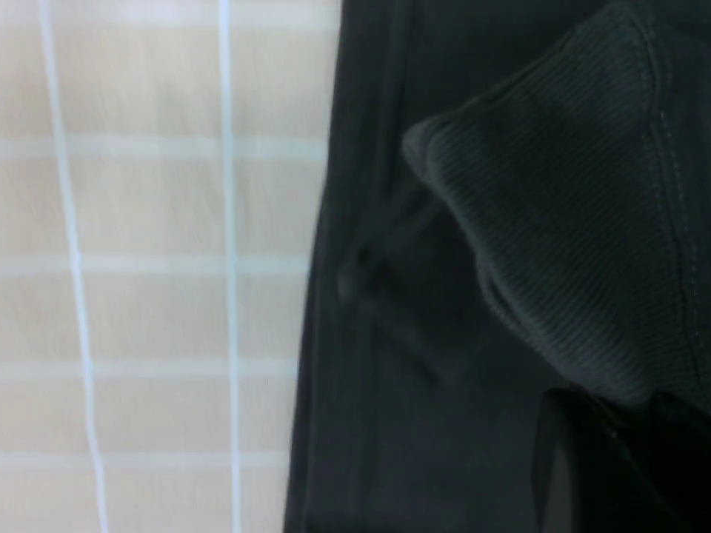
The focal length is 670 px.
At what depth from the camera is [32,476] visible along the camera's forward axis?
23.4cm

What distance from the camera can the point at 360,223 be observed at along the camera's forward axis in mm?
205

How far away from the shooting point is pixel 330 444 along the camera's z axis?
23.1cm

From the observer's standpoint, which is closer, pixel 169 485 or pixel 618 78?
pixel 618 78

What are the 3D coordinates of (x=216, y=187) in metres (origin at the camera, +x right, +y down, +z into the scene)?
(-0.042, -0.024, 0.202)

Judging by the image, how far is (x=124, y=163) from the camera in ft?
0.649

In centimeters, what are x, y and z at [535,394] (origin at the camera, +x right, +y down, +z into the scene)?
(6.0, 4.3, 22.5)

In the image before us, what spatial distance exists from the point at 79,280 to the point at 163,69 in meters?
0.071

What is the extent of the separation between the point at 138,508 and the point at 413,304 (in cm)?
12.7

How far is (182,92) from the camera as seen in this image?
19.2cm

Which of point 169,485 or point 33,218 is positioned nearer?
point 33,218

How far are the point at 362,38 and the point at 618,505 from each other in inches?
5.71

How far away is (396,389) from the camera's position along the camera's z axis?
225 millimetres

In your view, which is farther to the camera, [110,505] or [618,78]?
[110,505]

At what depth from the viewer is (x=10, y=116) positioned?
0.628 ft

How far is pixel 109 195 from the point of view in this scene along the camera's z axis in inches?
7.91

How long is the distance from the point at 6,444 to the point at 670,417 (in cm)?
21.4

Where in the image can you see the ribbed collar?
(561,243)
